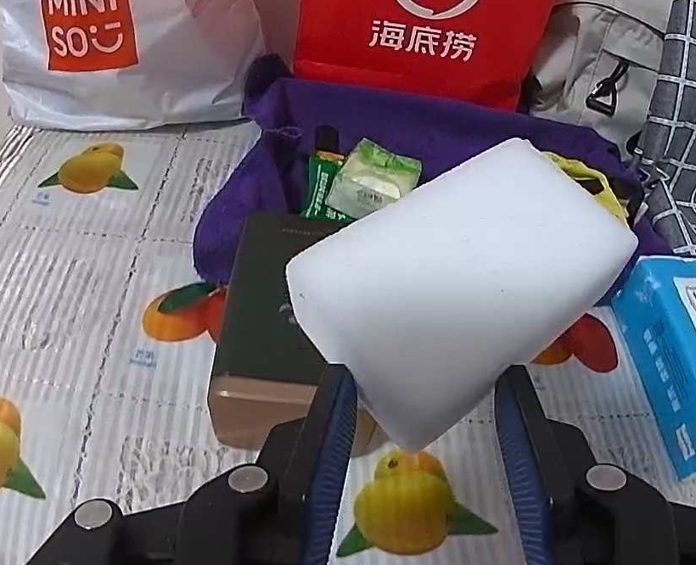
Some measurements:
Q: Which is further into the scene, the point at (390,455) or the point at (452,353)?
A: The point at (390,455)
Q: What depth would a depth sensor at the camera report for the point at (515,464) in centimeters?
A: Around 9.3 cm
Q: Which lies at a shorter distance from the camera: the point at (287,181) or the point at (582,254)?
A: The point at (582,254)
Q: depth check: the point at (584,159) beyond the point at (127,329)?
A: Yes
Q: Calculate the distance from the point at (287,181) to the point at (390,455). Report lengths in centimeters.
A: Around 21.4 cm
